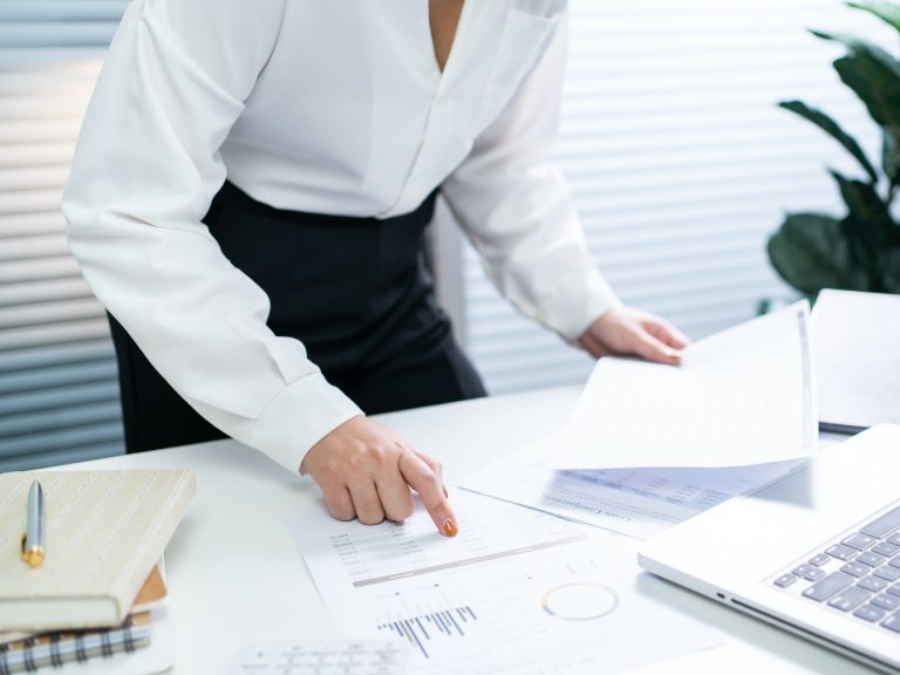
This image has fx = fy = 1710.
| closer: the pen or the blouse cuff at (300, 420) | the pen |
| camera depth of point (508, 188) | 6 ft |
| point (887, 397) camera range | 5 ft |
